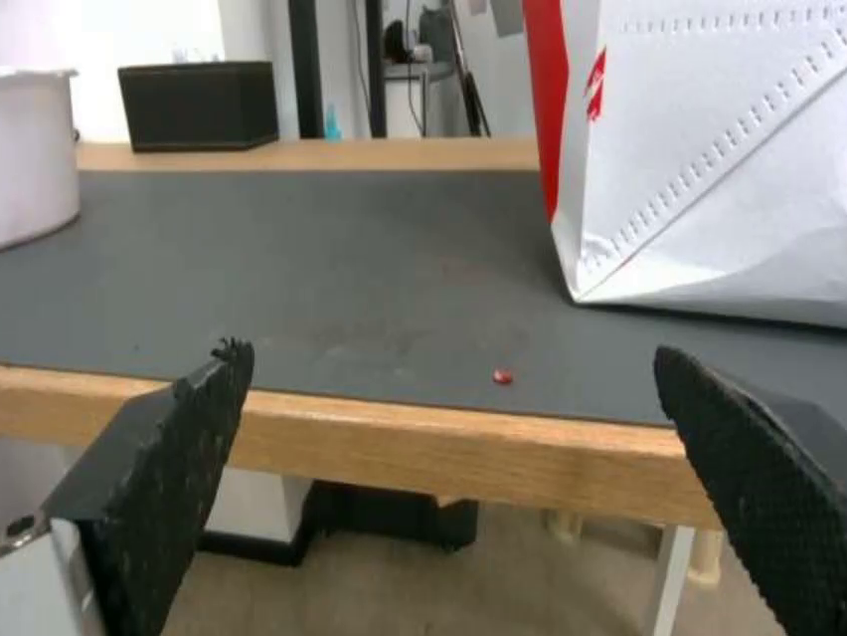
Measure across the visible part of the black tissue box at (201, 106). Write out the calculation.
Actual span ~ 22.8 cm
Opposite edges: (125, 110), (274, 103)
Span in pixels = sqrt((274 - 125)**2 + (110 - 103)**2) = 149 px
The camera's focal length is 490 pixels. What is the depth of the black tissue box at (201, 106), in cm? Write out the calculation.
Distance = focal length * actual span / span in pixels = 490 * 22.8 / 149 = 75.0 cm
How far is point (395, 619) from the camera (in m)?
1.06
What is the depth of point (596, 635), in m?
1.01
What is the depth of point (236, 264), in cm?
35.1
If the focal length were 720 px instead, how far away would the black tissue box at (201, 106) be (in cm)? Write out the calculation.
Distance = focal length * actual span / span in pixels = 720 * 22.8 / 149 = 110.2 cm
